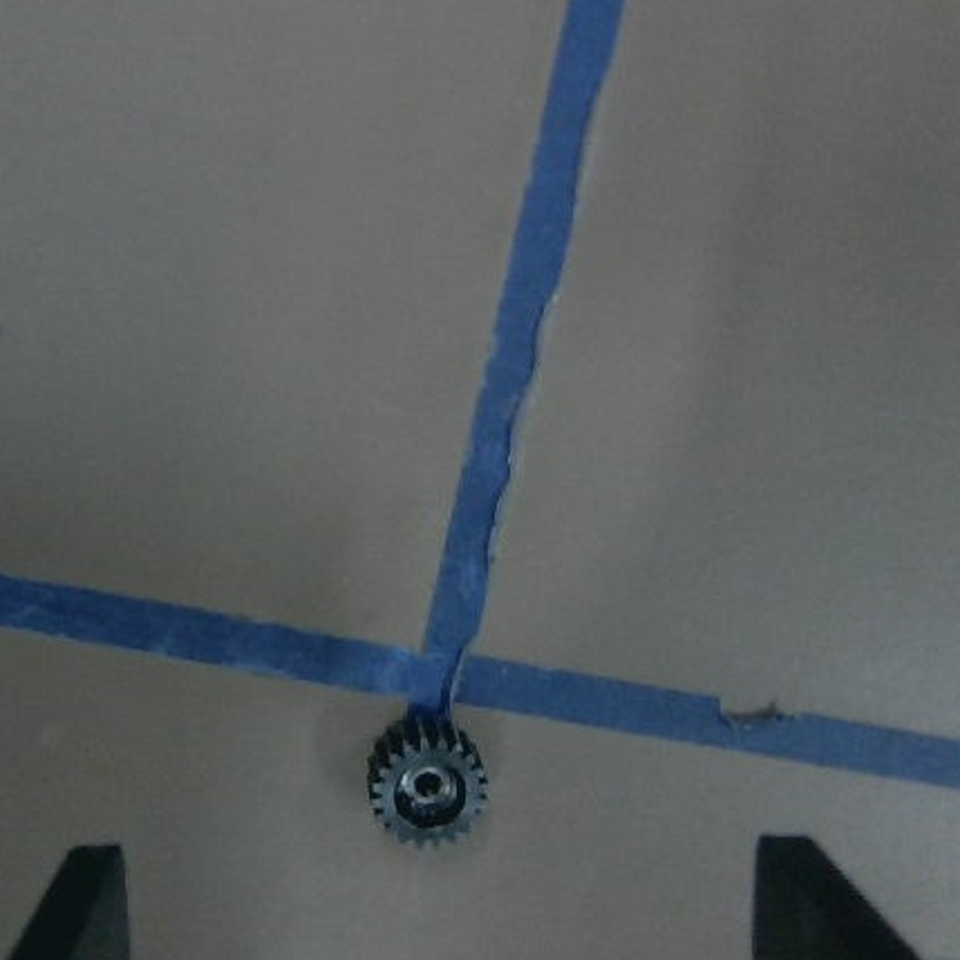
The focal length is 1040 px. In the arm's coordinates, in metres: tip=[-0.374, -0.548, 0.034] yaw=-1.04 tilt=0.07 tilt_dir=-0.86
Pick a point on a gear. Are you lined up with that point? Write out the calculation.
Gear: pixel (424, 766)
Where the gripper would land: (410, 788)
Offset right in the picture: about 0.003 m
Offset up in the picture: about 0.004 m
Picture right, in the arm's axes = (cos(yaw), sin(yaw)) = (cos(-1.04), sin(-1.04)) = (0.506, -0.862)
Picture up, in the arm's axes = (-sin(yaw), cos(yaw)) = (0.862, 0.506)
Move = offset right * picture right + offset up * picture up = 0.003 * (0.506, -0.862) + 0.004 * (0.862, 0.506) = (0.005, -0.001) m
Target = tip + move = (-0.374, -0.548) + (0.005, -0.001) = (-0.369, -0.549) m
Distance to move = sqrt(0.005^2 + (-0.001)^2) = 0.005 m
Lined up (within 0.02 m)? 0.005 < 0.02, so yes
